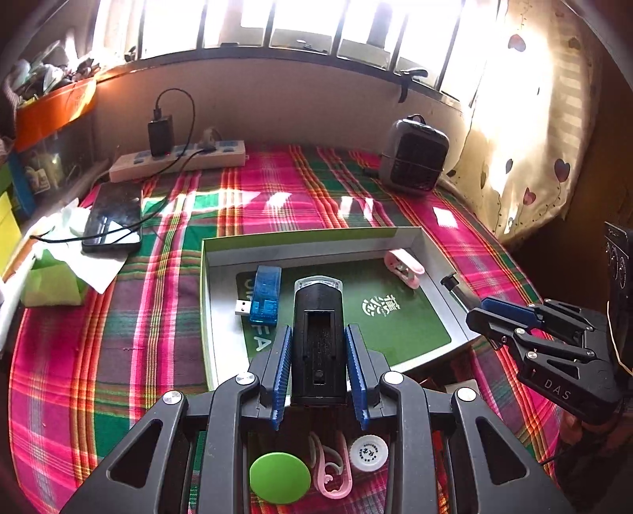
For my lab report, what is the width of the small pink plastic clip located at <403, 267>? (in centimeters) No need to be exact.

Somewhere near 3 centimeters.

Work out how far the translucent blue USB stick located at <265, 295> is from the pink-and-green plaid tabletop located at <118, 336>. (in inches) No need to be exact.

5 inches or so.

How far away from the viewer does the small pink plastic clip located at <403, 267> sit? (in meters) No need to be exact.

Looks like 0.25 meters.

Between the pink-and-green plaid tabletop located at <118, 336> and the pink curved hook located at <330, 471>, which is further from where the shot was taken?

Looks like the pink-and-green plaid tabletop.

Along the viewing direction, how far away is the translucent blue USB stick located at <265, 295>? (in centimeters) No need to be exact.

Approximately 19 centimeters.

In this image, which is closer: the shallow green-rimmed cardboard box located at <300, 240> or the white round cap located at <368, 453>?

The white round cap sits closer.

